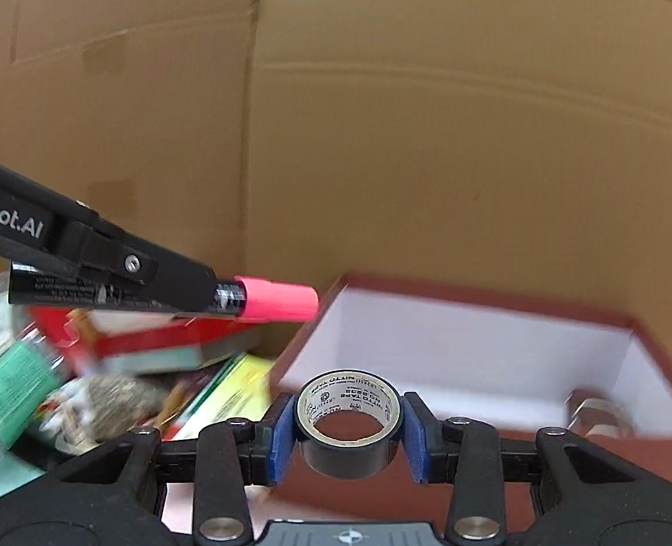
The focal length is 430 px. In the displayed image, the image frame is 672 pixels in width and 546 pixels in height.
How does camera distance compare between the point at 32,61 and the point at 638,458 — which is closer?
the point at 638,458

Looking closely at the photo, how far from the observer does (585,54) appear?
32.0 centimetres

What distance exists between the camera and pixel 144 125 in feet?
1.375

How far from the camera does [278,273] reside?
44.3 centimetres

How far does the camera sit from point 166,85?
0.401 metres

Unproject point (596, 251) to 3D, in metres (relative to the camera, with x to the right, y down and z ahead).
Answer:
(0.255, -0.024, 0.371)

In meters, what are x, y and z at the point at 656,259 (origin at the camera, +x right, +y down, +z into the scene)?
(0.328, -0.020, 0.358)

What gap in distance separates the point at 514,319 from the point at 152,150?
41.3 centimetres

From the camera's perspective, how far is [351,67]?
14.52 inches

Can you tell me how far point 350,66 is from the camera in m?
0.369

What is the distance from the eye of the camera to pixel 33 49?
0.404 meters

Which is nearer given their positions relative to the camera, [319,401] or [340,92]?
[319,401]

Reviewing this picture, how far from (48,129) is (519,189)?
0.542 m

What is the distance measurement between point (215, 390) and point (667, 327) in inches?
18.35

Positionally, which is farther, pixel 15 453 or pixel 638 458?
pixel 15 453

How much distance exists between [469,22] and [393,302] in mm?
280

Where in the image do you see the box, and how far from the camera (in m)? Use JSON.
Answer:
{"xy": [657, 439], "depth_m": 0.211}

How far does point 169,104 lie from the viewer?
0.408 meters
